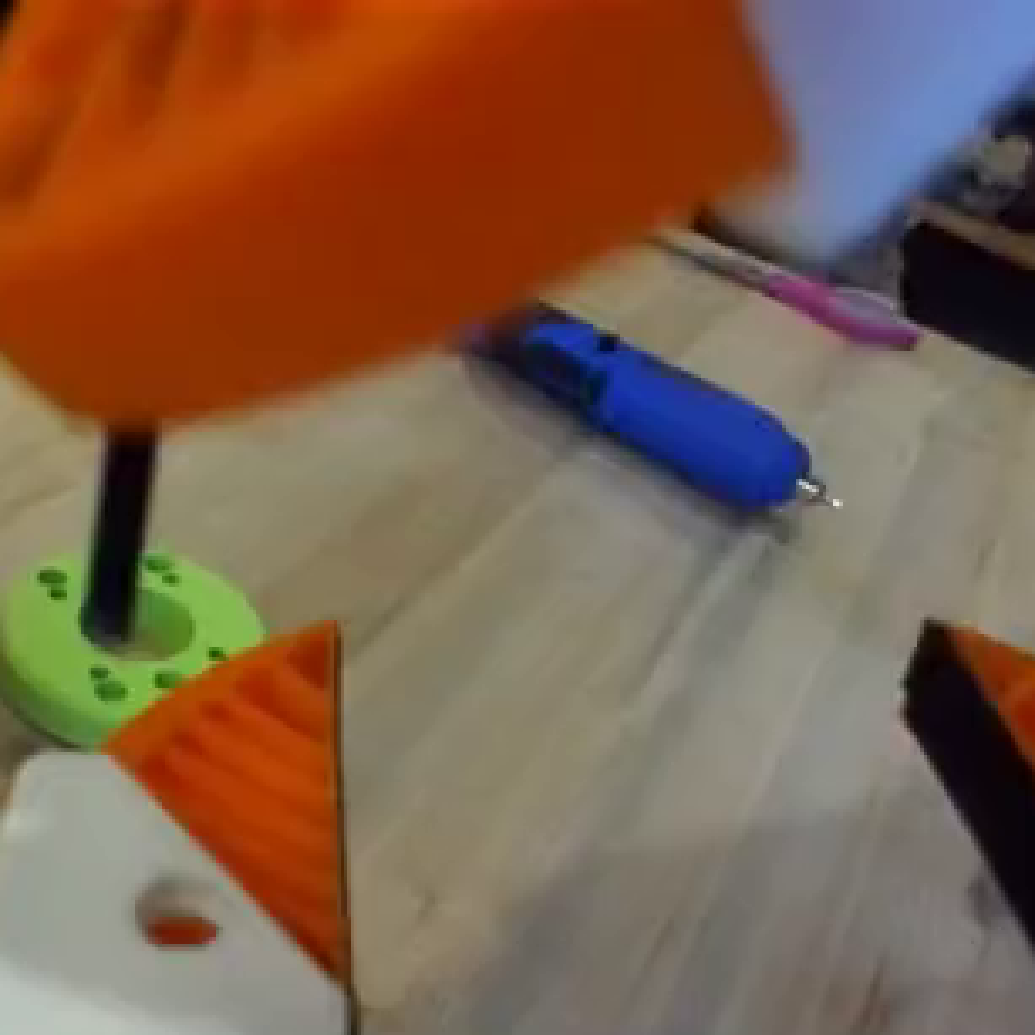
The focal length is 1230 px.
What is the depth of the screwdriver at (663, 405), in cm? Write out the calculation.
Physical span ~ 4.4 cm
Endpoints: (638, 450), (683, 371)
Span in pixels = sqrt((683 - 638)**2 + (450 - 371)**2) = 91 px
Distance = focal length * physical span / span in pixels = 1230 * 4.4 / 91 = 59.5 cm
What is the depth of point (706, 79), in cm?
6.0
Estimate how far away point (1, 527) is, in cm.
45.9
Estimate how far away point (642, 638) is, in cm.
49.6
